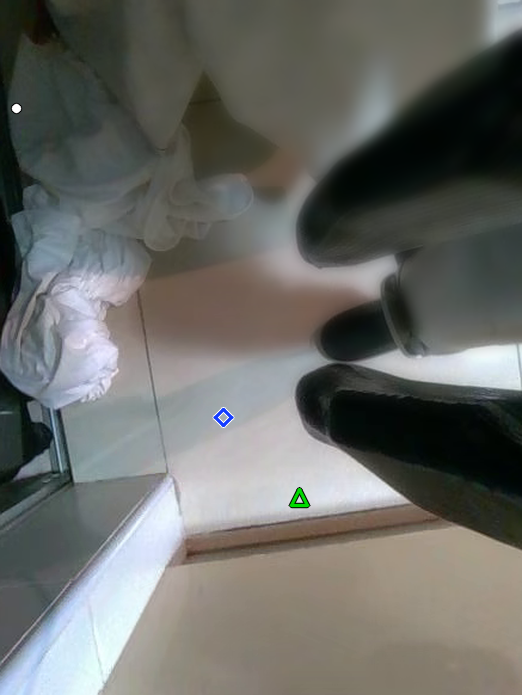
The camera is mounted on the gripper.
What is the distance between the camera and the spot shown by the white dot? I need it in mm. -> About 597 mm.
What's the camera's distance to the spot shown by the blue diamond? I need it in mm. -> About 659 mm.
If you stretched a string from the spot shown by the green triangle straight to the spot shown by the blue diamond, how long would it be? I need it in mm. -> About 150 mm.
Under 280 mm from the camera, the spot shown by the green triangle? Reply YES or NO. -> NO.
